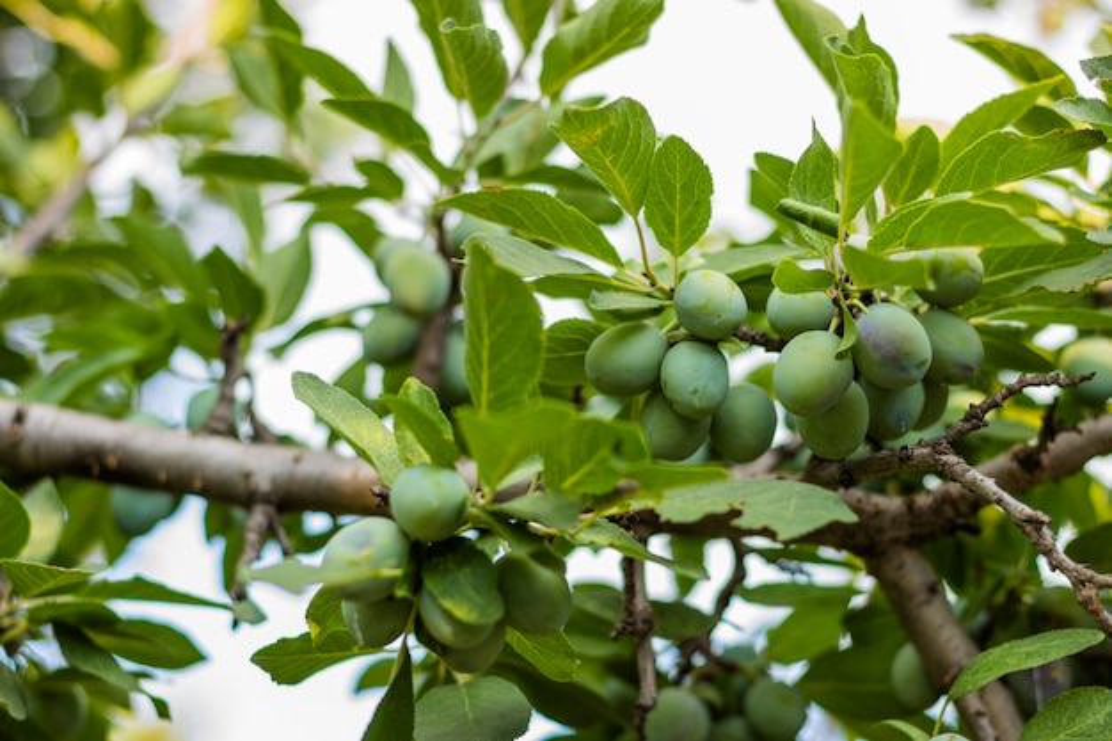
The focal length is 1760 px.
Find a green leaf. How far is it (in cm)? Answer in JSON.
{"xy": [759, 505], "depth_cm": 64.5}
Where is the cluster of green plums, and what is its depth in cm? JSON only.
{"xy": [420, 606], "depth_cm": 65.0}
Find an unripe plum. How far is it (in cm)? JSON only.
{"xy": [366, 558], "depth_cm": 63.1}
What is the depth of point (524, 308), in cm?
63.5
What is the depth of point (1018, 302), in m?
0.825
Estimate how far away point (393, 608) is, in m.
0.656
